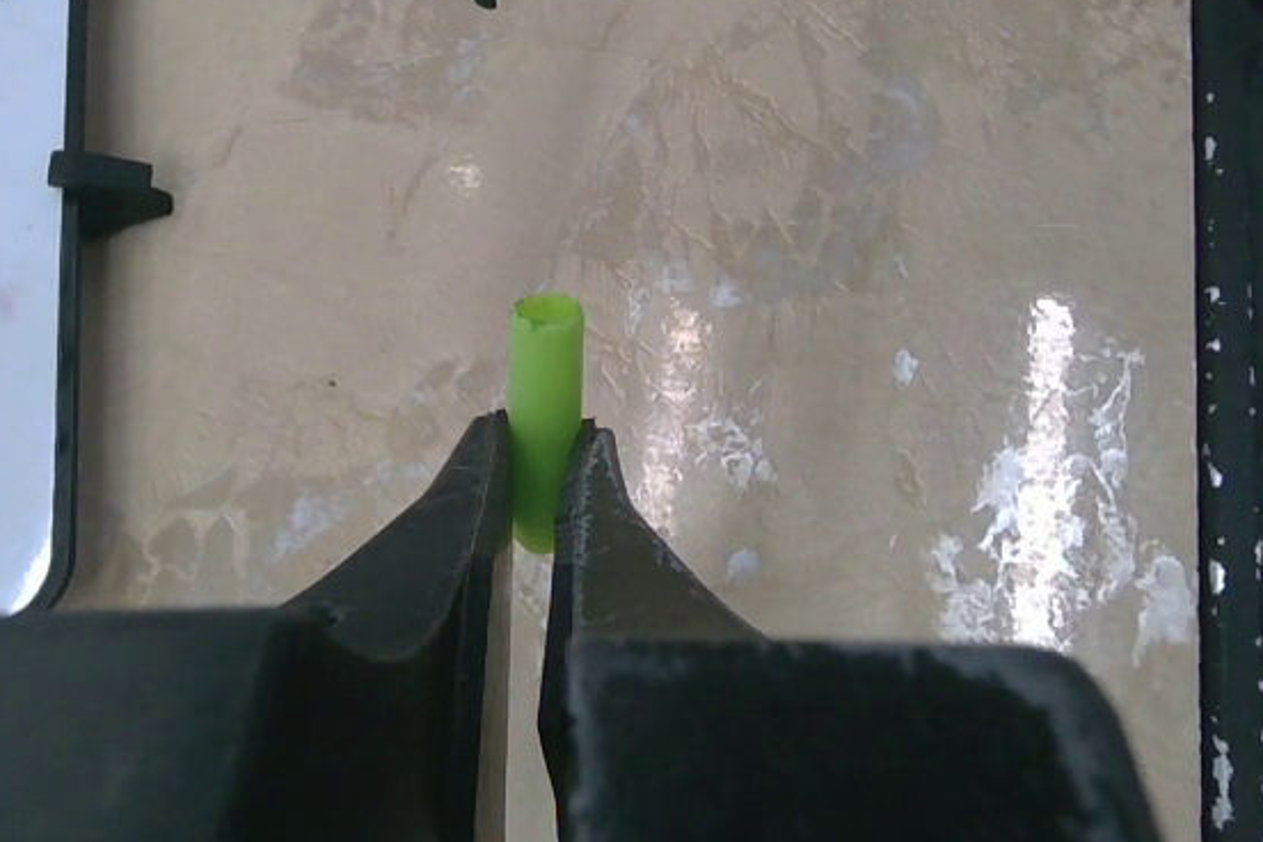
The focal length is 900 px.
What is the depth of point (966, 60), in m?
0.271
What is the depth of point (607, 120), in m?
0.293
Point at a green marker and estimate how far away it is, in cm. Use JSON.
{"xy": [545, 332], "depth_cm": 12.8}
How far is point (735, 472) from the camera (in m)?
0.246
